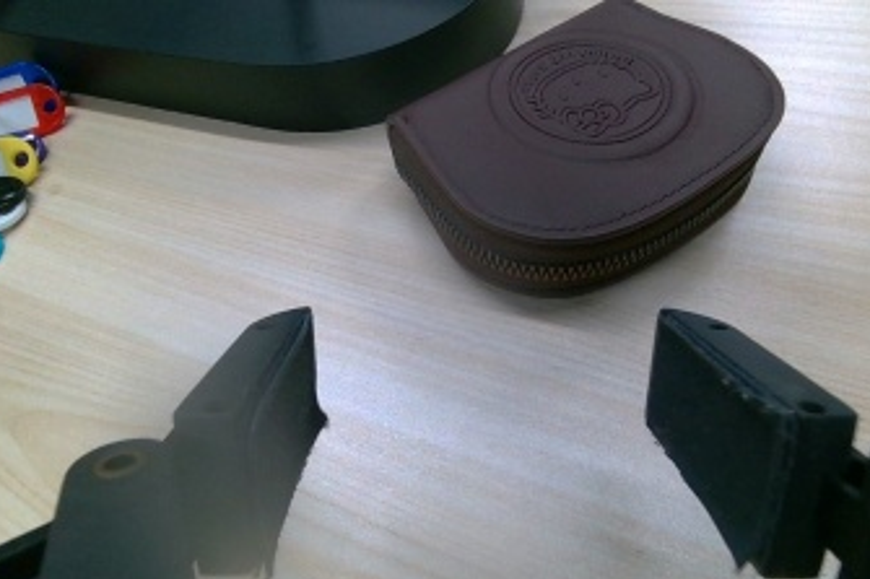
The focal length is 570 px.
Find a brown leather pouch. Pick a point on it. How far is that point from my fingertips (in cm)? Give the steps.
Where the fingertips would meet: pixel (477, 344), depth ≈ 11.2 cm
Brown leather pouch: pixel (577, 157), depth ≈ 15.4 cm
Forward = object depth − fingertip depth = 15.4 − 11.2 = 4.2 cm
Right of the fingertips ≈ 3.1 cm
Down from the fingertips ≈ -4.9 cm
Straight-line distance = √(forward² + right² + down²) = √(4.2² + 3.1² + (-4.9)²) = 7.2 cm
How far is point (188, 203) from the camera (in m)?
0.205
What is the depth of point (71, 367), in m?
0.173
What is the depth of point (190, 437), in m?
0.067
